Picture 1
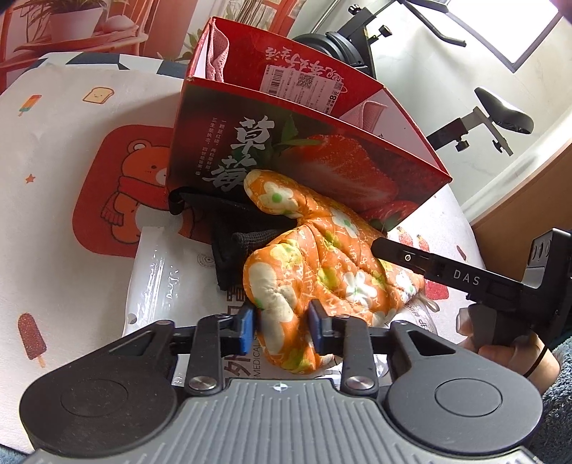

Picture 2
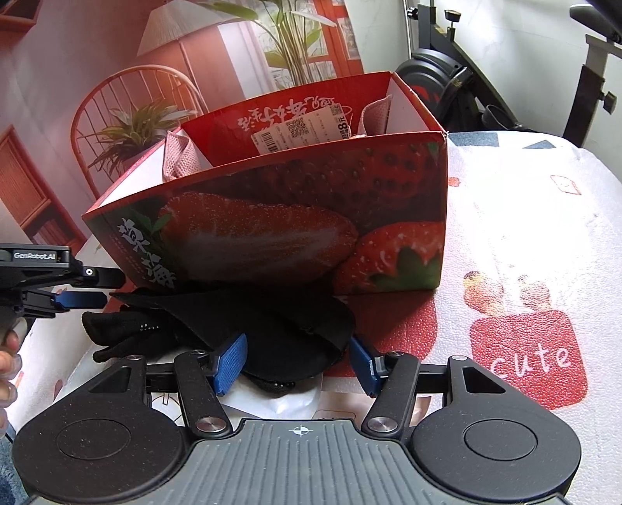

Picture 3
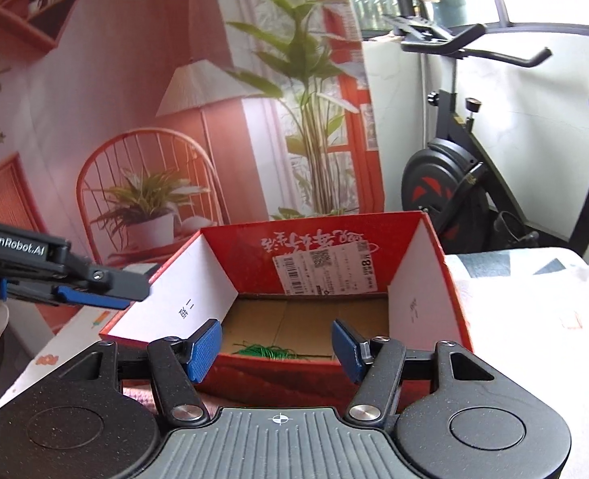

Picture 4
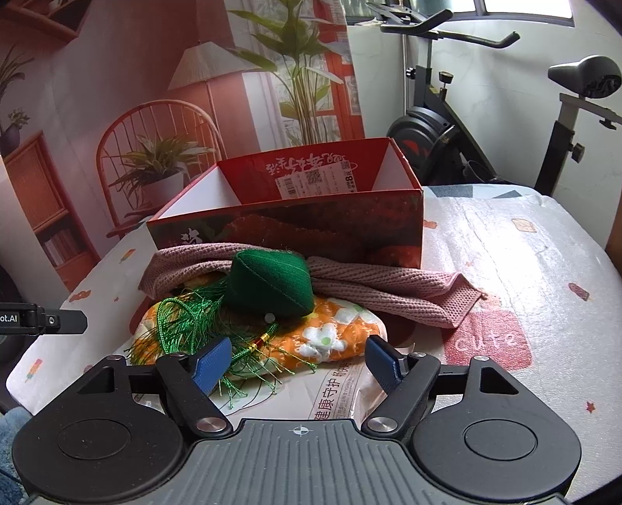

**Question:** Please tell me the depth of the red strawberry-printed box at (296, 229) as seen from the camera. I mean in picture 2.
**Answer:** 192 millimeters.

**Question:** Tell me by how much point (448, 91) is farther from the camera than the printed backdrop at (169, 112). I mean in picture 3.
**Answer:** 127 millimeters.

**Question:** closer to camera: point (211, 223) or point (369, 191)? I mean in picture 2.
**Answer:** Point (369, 191).

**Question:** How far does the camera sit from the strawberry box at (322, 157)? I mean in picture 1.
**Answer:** 228 millimeters.

